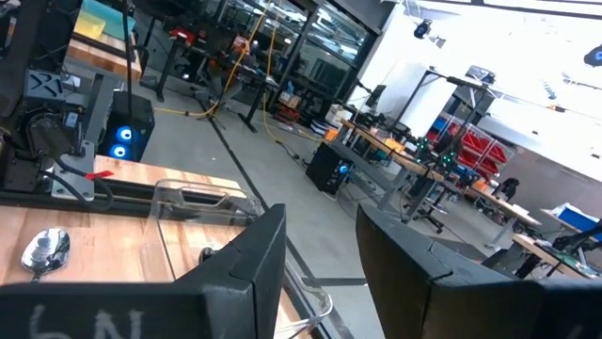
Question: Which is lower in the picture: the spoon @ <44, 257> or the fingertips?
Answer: The spoon @ <44, 257>.

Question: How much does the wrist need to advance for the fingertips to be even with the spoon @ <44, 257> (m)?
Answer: ~0.186 m.

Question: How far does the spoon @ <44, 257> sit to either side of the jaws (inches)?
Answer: Left by 11.7 in.

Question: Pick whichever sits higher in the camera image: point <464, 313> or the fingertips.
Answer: The fingertips.

